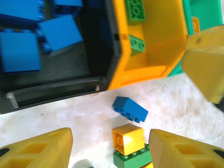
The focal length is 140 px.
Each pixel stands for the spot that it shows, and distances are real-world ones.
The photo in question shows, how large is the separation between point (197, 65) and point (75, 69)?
150 mm

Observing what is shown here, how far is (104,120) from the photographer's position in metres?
0.219

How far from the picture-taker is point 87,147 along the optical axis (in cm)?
20.4

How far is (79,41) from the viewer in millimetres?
168

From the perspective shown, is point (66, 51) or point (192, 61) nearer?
point (192, 61)

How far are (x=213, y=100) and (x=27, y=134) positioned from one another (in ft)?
0.631

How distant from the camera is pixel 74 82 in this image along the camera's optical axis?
152 millimetres

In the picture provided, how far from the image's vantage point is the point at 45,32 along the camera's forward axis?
0.149m

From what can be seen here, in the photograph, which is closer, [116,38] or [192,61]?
[192,61]

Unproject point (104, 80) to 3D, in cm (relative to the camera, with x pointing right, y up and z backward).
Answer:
(-0.6, 0.5, -16.7)

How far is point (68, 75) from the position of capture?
0.190 meters

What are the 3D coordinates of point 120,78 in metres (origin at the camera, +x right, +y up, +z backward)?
(0.014, 0.009, -0.178)

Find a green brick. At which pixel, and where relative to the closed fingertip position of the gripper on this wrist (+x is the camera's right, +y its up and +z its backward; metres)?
(134,159), offset (0.037, -0.078, -0.113)

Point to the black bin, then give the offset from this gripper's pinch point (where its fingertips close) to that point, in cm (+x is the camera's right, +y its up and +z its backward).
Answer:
[52,89], offset (-6.1, 3.0, -5.1)

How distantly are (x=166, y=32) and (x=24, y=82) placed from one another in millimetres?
218

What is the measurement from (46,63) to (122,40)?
0.337 feet

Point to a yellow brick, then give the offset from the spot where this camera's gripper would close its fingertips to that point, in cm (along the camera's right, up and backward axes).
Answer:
(127, 139), offset (2.6, -4.6, -10.8)

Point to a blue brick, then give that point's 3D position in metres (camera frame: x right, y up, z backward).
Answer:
[130, 109], at (0.031, -0.037, -0.206)

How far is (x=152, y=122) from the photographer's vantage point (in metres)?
0.270

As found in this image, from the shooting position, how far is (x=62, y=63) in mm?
187

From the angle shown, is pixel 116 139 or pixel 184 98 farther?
pixel 184 98
